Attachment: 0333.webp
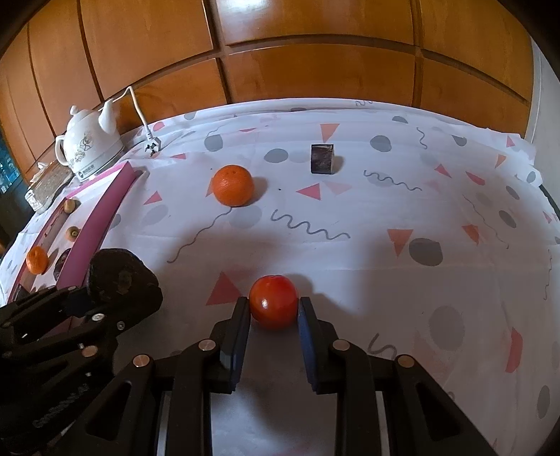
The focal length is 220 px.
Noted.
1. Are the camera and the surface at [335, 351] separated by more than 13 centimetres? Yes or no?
No.
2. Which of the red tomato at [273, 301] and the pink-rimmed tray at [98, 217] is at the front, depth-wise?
The red tomato.
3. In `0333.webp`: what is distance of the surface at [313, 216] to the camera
18.7 centimetres.
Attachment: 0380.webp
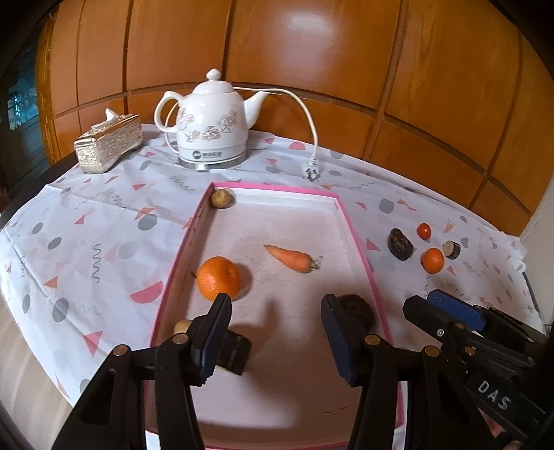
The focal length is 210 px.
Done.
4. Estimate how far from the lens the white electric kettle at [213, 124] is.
32.4 centimetres.
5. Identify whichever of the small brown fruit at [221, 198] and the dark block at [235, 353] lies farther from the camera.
The small brown fruit.
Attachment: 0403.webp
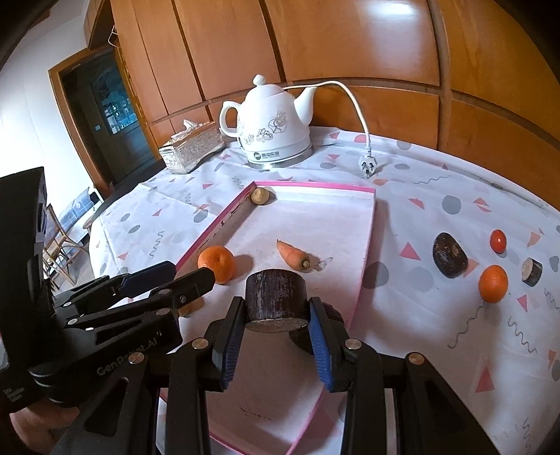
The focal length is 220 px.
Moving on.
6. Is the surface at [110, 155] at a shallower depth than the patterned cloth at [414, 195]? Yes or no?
No.
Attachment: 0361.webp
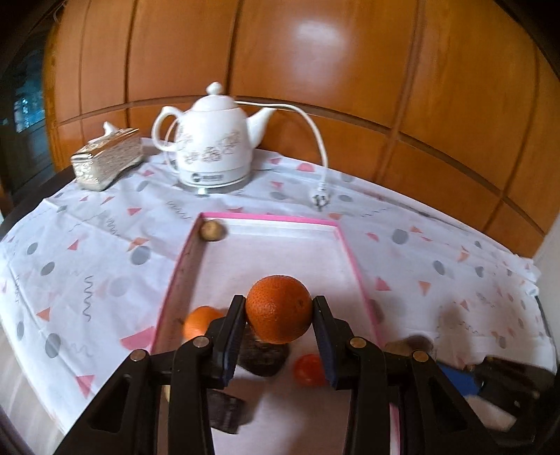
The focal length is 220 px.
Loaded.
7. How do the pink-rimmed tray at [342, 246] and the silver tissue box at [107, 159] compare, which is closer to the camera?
The pink-rimmed tray.
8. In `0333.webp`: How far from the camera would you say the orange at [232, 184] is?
18.9 centimetres.
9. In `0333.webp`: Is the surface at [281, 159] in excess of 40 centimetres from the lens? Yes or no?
No.
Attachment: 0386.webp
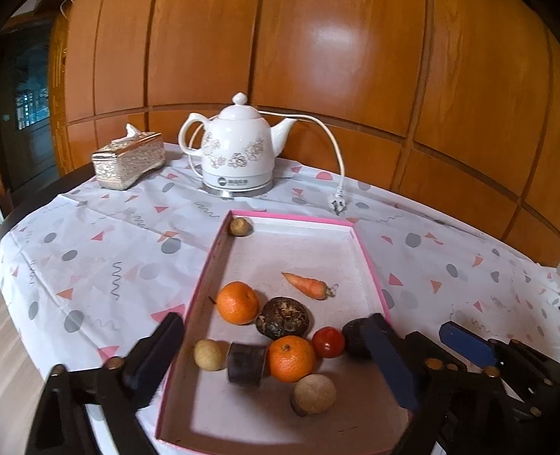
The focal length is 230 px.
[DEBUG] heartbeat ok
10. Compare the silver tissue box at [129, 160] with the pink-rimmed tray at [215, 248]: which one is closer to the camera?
The pink-rimmed tray.
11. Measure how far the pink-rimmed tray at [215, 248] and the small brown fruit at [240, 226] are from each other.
5.8 centimetres.
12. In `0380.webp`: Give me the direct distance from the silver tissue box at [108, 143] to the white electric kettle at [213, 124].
27.6 centimetres.
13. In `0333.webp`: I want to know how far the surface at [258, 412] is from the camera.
8.3 centimetres.
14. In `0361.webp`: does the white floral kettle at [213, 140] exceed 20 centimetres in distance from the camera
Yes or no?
Yes.
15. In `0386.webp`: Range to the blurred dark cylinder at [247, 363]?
14.4 centimetres.
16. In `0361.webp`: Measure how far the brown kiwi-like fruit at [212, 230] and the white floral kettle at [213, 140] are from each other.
16.1 centimetres.
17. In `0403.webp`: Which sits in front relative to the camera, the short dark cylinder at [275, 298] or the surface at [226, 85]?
The short dark cylinder at [275, 298].
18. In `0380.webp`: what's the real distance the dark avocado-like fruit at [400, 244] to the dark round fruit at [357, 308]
14.7 centimetres.
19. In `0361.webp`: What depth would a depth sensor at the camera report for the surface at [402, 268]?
29.0 centimetres.
